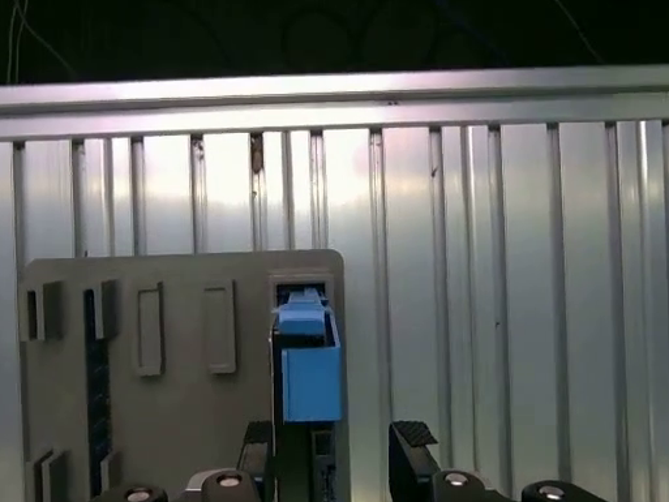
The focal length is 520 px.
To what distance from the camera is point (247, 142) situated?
0.34 meters

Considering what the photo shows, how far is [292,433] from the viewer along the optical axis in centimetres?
19.0

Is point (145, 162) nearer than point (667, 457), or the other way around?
point (145, 162)

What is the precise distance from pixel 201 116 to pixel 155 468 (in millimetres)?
234

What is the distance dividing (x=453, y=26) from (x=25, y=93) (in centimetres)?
107.6

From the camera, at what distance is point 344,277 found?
0.35 metres

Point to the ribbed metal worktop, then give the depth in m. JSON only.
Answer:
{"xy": [541, 316], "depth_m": 0.359}

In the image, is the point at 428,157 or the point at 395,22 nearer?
the point at 428,157

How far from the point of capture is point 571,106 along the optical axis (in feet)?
1.17

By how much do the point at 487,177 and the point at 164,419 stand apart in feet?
0.88

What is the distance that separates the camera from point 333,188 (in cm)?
34.7

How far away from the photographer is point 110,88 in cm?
33.5

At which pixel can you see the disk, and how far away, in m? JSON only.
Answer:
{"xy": [309, 374], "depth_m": 0.185}

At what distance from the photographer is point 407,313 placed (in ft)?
1.16

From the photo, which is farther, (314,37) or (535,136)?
(314,37)

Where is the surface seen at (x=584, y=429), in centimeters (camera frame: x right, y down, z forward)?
(16.9, 12.1, 36.1)

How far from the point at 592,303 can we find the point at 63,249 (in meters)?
0.36

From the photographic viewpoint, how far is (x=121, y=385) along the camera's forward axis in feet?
1.08

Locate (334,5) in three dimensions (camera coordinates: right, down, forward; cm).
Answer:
(-0.1, -56.4, 117.9)
